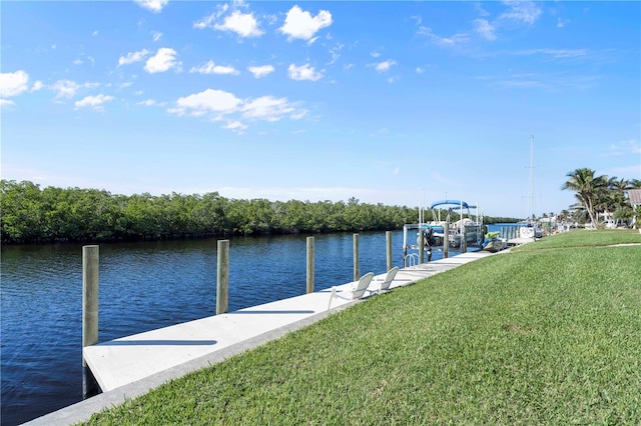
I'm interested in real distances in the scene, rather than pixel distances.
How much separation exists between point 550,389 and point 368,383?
6.23ft

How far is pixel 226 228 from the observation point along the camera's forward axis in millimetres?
79375

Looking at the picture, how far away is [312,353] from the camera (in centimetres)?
574

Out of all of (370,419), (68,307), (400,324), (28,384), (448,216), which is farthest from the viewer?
(448,216)

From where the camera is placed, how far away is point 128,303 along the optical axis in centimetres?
1616

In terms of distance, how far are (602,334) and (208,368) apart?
214 inches

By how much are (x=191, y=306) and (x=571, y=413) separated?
1400 cm

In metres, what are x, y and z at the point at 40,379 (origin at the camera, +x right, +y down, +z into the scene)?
(-5.93, 3.53, 8.56)

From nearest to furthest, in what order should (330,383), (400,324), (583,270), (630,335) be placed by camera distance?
(330,383), (630,335), (400,324), (583,270)

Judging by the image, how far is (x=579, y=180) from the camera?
6625 cm

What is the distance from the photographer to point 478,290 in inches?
365

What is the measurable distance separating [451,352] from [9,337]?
12594mm

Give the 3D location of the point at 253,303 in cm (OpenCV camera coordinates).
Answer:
(-263, 358, 1596)

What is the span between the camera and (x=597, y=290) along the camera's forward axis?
27.4 feet

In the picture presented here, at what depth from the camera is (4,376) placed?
876 centimetres

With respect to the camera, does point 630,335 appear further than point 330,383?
Yes

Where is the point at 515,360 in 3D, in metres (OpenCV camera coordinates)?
(2.39, 1.81, 4.96)

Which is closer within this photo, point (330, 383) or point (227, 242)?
point (330, 383)

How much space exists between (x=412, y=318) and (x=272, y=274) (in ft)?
58.4

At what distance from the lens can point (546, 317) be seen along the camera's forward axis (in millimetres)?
6578

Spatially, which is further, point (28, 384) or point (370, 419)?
point (28, 384)

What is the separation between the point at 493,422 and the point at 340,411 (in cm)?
143

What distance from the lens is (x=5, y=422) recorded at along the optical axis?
670 centimetres
